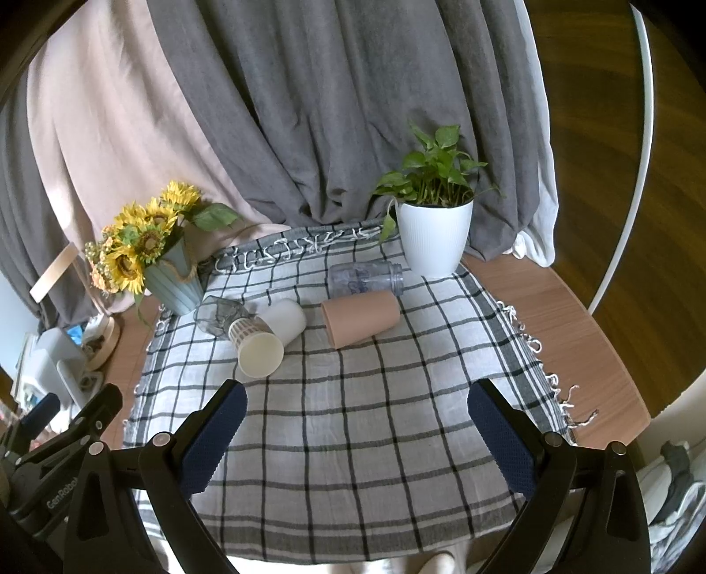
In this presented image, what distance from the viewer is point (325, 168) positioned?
516mm

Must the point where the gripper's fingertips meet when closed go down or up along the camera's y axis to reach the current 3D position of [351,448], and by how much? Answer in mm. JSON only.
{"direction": "down", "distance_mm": 142}

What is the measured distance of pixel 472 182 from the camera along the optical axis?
1.523ft

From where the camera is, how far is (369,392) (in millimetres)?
354

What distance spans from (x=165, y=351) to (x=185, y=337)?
0.06 metres

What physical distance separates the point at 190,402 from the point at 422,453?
364 mm

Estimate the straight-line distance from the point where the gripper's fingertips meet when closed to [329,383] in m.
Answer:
0.26

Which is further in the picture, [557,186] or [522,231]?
[522,231]

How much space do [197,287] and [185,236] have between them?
12.2 centimetres

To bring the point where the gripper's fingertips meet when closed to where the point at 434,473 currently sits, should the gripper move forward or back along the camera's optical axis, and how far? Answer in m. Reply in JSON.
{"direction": "forward", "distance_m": 0.131}

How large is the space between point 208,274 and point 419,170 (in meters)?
0.53

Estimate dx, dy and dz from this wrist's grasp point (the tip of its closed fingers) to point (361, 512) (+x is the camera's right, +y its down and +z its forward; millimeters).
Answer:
(4, 199, 109)

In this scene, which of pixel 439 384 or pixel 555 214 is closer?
pixel 439 384

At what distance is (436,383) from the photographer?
34.8cm

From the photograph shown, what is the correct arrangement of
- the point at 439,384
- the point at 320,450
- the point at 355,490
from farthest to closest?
1. the point at 439,384
2. the point at 320,450
3. the point at 355,490

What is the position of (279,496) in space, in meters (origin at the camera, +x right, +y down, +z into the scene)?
(-0.094, 0.235, 0.259)

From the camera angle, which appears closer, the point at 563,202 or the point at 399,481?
the point at 399,481

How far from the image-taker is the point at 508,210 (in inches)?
17.00

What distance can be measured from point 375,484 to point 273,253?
1.709 feet

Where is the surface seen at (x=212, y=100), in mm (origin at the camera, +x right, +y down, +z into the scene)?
(-268, -376, 344)

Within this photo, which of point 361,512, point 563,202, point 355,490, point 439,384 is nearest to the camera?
point 361,512

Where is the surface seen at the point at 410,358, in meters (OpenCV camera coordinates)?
(0.077, 0.080, 0.383)

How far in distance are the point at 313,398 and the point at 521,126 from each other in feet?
1.85

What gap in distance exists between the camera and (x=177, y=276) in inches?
18.08

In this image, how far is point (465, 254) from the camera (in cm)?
54.4

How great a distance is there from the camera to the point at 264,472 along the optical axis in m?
0.28

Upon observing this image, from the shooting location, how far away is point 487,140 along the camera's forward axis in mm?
372
